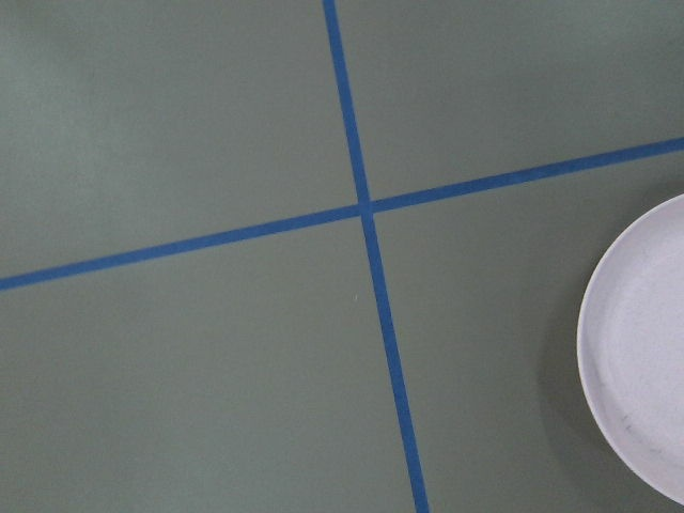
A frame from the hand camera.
Not the pixel distance, the real one: how far is the surface at x=636, y=403 from the surface at x=581, y=410? Reply in plain English.
Around 3.8 cm, point to point.
How far away does the surface at x=26, y=444 sit from the point where this was shot? Reply in plain English.
It's 40.9 cm away.
Looking at this photo, what's the depth of the surface at x=647, y=433? Reply in plain English.
The surface at x=647, y=433 sits about 36.1 cm away.
Which is closer: the surface at x=57, y=26, the surface at x=581, y=410? Reply in plain English.
Pretty sure it's the surface at x=581, y=410.
